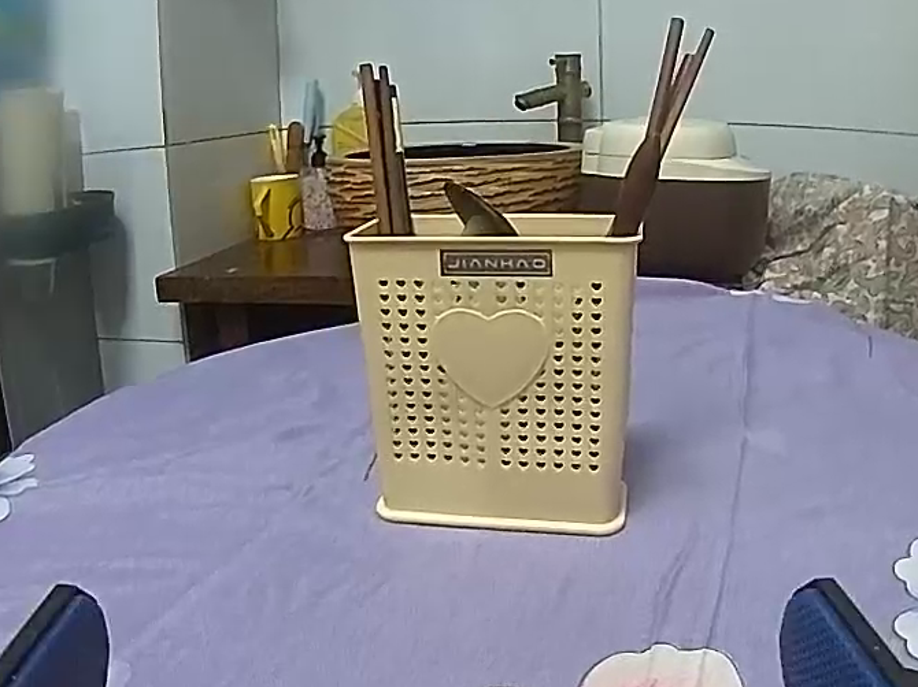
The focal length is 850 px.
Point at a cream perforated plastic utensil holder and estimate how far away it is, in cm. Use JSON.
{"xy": [498, 346], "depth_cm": 40.5}
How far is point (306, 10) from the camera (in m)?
1.464
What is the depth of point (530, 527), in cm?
43.2
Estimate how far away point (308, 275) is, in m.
1.108
